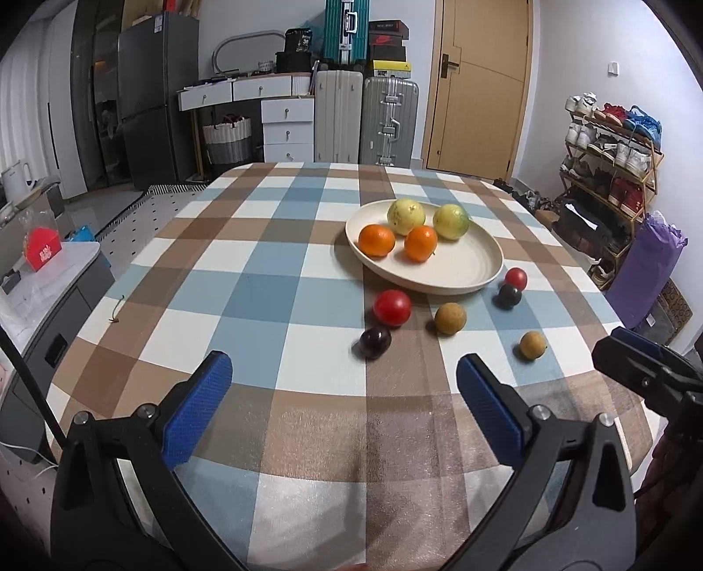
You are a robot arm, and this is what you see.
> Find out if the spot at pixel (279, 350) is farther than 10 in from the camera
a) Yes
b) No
b)
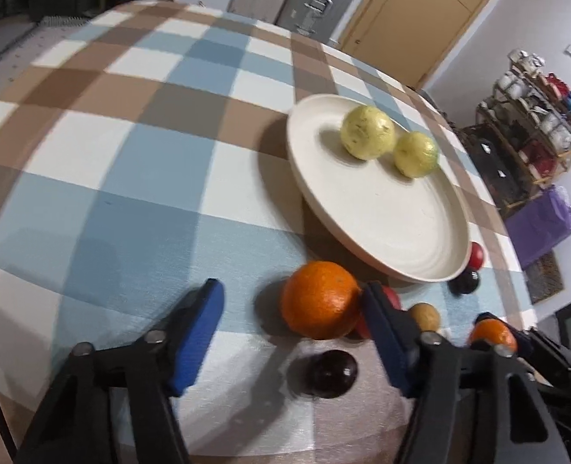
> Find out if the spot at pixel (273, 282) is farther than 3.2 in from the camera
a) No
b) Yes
b)
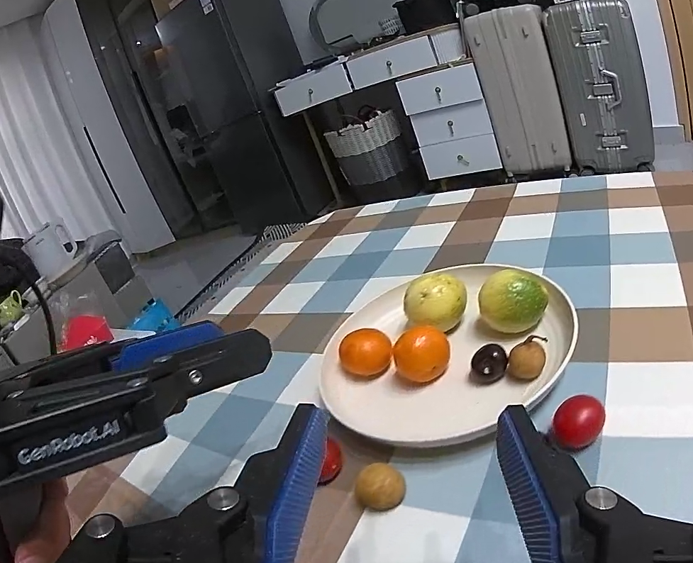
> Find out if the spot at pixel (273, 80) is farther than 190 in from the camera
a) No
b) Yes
a)
